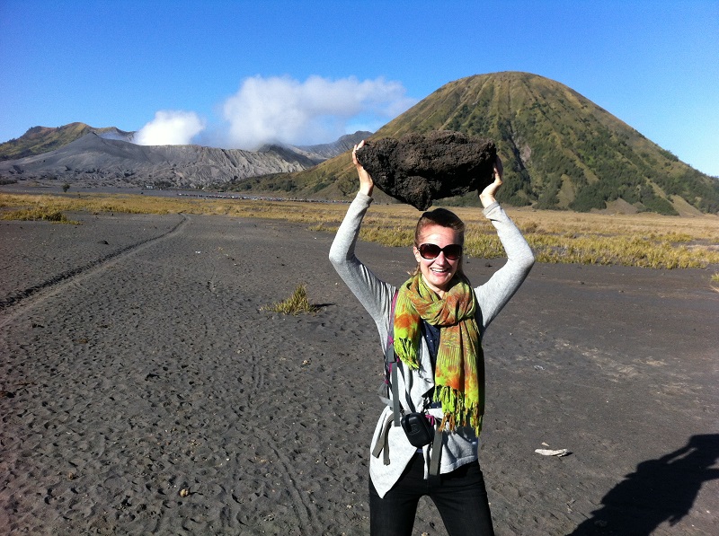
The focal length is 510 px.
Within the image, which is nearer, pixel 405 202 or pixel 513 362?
pixel 405 202

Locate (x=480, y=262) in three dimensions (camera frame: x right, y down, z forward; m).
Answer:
(4.40, -0.20, 18.73)

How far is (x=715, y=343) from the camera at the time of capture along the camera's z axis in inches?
356

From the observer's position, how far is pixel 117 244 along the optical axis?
712 inches

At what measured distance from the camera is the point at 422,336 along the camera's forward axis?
2.16 meters

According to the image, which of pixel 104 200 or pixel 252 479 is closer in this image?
pixel 252 479

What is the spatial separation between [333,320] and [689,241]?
33.9m

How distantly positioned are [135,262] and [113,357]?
335 inches

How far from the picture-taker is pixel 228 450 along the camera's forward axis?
4246 millimetres

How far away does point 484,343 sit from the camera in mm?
8281

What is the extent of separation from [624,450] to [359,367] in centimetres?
316

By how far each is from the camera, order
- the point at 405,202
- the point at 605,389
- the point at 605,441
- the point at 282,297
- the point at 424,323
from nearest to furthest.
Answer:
the point at 424,323 → the point at 405,202 → the point at 605,441 → the point at 605,389 → the point at 282,297

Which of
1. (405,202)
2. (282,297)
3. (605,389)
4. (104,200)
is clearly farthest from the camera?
(104,200)

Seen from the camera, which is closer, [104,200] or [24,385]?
[24,385]

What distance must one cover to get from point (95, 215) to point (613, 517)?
3484cm

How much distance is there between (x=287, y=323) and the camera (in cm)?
862

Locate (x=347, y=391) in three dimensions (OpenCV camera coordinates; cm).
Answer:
(-14, 140, 584)

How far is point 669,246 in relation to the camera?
27.9 m

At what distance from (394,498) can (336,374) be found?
4298 mm

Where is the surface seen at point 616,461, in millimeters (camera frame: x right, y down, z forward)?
(2231, 1682, 4461)

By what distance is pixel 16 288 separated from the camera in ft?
32.0

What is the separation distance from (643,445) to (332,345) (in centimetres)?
418

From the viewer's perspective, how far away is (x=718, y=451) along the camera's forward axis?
4.80 metres
